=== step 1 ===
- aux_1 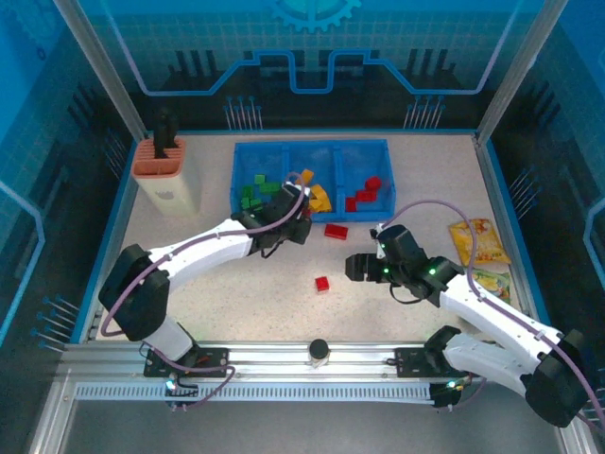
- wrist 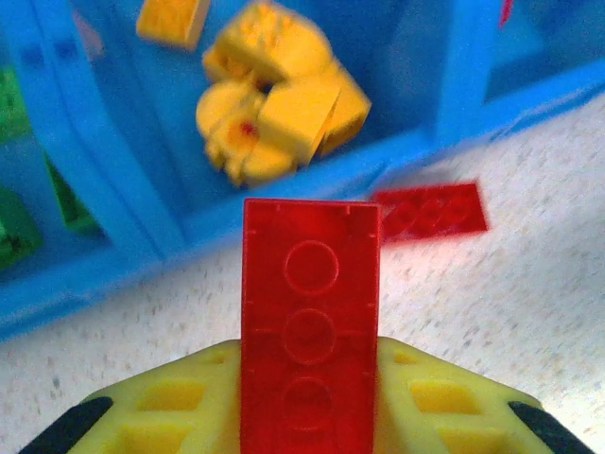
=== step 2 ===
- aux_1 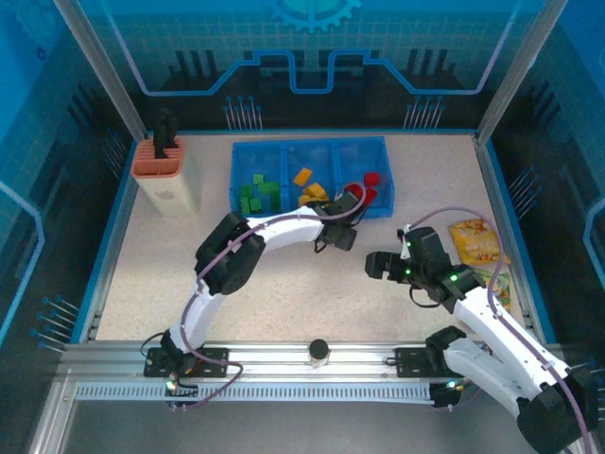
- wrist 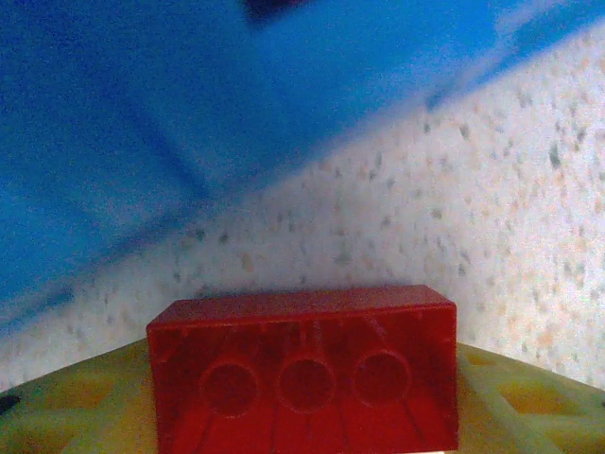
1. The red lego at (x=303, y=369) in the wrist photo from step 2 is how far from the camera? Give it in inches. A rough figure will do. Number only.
3
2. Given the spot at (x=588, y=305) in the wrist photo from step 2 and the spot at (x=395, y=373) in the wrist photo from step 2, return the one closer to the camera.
spot at (x=395, y=373) in the wrist photo from step 2
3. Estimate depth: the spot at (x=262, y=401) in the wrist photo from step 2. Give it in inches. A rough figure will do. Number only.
3
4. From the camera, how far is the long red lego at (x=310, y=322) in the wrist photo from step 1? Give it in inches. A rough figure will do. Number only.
3
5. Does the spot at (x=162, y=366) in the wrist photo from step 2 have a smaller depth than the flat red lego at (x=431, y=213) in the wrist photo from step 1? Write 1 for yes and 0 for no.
1
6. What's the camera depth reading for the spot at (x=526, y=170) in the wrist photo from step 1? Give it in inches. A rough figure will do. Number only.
10
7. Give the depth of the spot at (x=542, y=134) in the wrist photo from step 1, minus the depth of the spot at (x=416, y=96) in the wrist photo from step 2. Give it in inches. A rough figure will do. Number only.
6
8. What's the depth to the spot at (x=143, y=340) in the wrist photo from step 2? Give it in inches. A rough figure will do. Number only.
3
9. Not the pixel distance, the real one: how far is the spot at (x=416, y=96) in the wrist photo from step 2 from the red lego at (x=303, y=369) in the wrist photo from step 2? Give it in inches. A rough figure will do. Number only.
3
